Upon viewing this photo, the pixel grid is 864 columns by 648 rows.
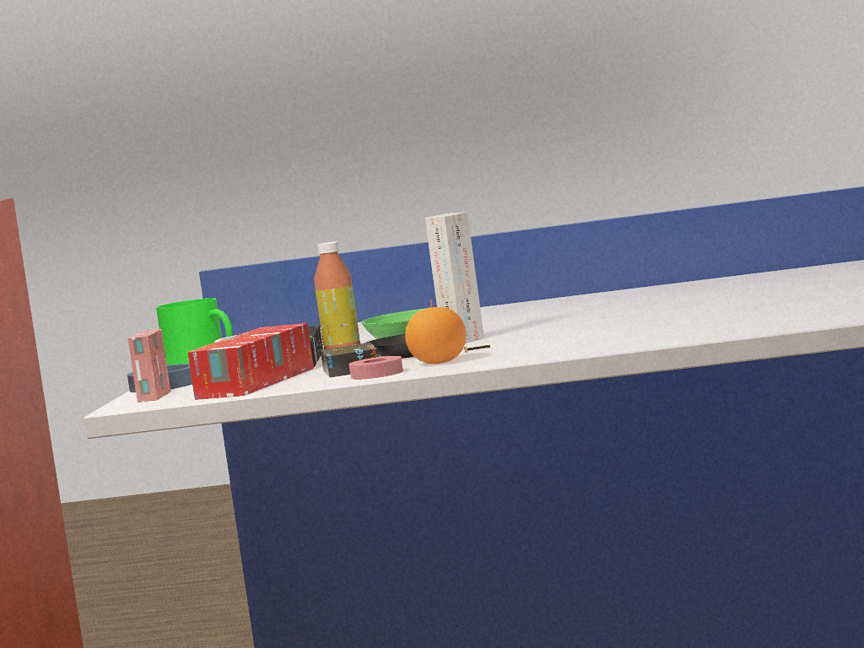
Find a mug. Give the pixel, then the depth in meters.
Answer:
(190, 326), 3.339 meters

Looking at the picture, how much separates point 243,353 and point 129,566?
12.160 ft

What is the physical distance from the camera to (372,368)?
298.9 centimetres

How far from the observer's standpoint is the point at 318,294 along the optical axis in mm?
3324

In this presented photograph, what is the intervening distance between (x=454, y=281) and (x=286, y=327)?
0.254 metres

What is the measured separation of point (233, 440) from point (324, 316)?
1.828 feet

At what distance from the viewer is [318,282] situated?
130.65 inches

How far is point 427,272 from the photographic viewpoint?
373.5cm

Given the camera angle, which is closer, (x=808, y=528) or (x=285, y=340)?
(x=285, y=340)

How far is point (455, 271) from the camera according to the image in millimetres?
3234

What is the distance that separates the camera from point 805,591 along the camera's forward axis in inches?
146.52

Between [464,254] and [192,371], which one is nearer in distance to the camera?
[192,371]

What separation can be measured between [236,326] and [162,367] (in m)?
0.670

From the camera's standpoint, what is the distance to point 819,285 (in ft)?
11.036

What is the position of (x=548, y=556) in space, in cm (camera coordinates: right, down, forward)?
(19.3, 38.4, 376.7)

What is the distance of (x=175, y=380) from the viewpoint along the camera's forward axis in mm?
3181

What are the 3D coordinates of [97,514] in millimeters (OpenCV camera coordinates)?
(-1112, 632, 7570)

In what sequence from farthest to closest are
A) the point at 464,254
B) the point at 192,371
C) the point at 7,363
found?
1. the point at 7,363
2. the point at 464,254
3. the point at 192,371
